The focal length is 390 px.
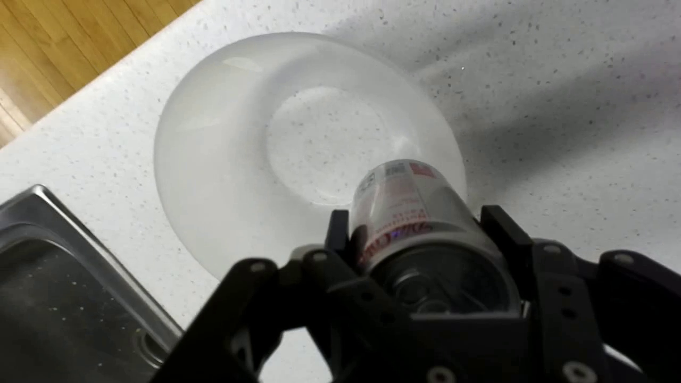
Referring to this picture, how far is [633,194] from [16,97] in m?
1.714

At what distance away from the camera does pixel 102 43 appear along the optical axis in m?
1.217

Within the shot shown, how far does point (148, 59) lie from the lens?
30.6 centimetres

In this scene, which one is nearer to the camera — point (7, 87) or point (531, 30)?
point (531, 30)

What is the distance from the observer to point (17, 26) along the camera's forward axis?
1222mm

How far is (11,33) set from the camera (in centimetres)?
123.4

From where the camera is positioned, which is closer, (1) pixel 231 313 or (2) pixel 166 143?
(1) pixel 231 313

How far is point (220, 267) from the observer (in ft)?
0.898

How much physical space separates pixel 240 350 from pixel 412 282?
0.175 ft

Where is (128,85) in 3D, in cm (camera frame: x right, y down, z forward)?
(-17.5, -8.6, 31.8)

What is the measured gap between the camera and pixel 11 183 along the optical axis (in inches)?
14.88

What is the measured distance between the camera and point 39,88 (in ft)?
4.292

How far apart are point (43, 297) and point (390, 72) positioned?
684 mm

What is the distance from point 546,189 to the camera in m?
0.315

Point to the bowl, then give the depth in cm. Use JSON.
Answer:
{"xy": [224, 159], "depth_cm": 28.7}

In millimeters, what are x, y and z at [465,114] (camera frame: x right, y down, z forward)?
(93, -59, 297)

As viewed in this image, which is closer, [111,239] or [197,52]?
[197,52]

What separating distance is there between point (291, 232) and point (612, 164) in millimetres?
256
